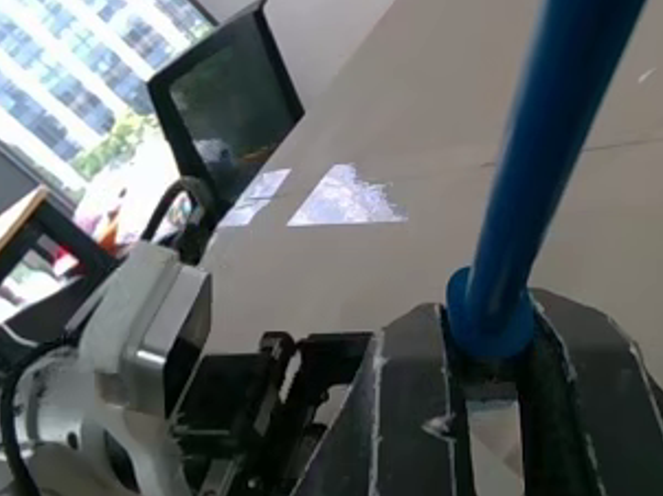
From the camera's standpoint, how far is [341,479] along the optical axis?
6.6cm

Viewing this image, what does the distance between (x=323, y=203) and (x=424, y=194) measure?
12.7cm

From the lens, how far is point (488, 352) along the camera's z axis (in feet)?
0.275

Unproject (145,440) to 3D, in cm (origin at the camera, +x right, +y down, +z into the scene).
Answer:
(-6.3, 6.6, 30.4)

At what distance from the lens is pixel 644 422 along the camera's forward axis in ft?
0.223

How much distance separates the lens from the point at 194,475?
30.9cm

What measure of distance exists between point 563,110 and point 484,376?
35 millimetres

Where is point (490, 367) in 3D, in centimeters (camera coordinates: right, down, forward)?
(1.6, 1.2, 8.5)

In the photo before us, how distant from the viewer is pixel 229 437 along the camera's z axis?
0.964 feet

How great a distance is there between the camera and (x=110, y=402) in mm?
308

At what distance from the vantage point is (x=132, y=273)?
314 millimetres

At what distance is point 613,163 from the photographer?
366 millimetres

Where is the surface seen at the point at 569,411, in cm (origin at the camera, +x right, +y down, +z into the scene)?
(2.0, 1.4, 7.1)

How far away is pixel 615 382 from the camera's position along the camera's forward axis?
7.3 centimetres
